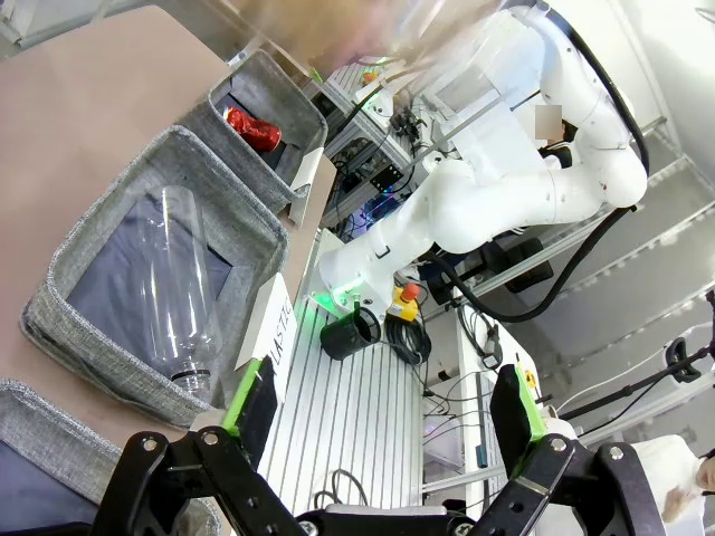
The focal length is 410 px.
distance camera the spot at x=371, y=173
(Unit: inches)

80.5

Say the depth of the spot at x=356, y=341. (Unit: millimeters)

807

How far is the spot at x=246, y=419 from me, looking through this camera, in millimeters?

107

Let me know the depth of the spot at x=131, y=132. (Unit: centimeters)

50.8

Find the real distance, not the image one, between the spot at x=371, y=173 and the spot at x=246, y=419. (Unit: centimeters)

201.8

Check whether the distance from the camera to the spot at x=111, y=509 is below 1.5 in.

no

